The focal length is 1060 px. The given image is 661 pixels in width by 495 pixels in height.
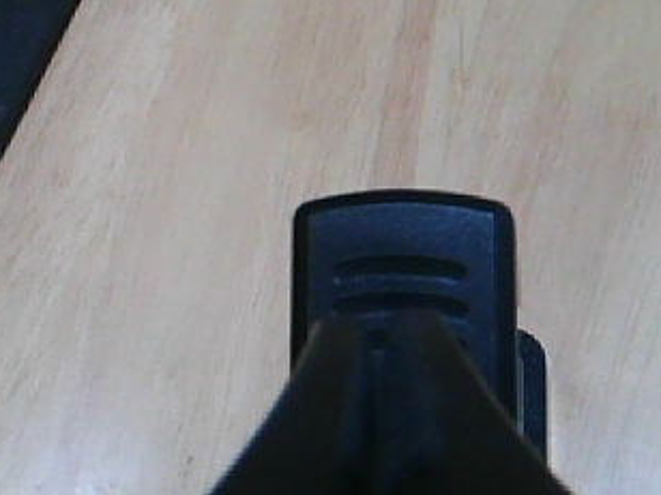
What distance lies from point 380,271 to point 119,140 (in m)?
0.146

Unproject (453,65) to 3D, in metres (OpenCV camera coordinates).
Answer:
(0.031, -0.046, 0.263)

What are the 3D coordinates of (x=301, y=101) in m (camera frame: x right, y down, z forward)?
(-0.008, -0.037, 0.270)

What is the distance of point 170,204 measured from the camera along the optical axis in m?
0.267

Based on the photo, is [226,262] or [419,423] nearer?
[419,423]

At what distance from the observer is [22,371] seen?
259mm

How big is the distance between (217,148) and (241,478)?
191 millimetres

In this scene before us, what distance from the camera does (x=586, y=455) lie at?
22.0 centimetres

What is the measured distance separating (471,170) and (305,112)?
46 mm

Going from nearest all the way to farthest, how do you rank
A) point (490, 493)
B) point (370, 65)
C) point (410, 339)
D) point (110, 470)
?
point (490, 493), point (410, 339), point (110, 470), point (370, 65)

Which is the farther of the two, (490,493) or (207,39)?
(207,39)

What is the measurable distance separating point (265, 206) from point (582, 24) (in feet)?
0.301

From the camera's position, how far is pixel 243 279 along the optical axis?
0.836ft

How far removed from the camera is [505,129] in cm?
25.3

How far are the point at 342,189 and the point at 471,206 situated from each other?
4.41 inches

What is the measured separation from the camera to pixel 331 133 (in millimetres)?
264

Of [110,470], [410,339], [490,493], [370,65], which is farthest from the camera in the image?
[370,65]

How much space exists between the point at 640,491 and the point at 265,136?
12.2cm

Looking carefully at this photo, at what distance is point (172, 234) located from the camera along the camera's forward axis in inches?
10.38

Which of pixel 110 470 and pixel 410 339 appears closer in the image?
pixel 410 339

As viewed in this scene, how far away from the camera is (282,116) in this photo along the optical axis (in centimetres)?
27.0

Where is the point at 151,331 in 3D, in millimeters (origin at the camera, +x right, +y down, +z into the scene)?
(-42, 20, 255)

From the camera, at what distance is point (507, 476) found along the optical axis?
84 millimetres
